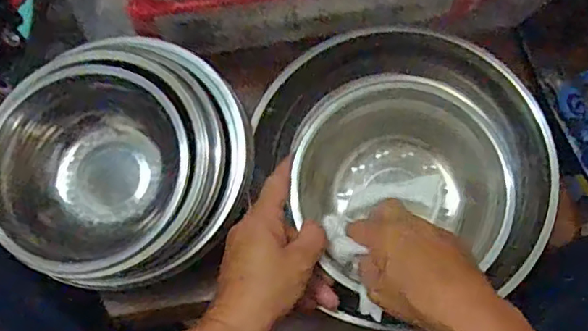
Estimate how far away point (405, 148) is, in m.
0.45
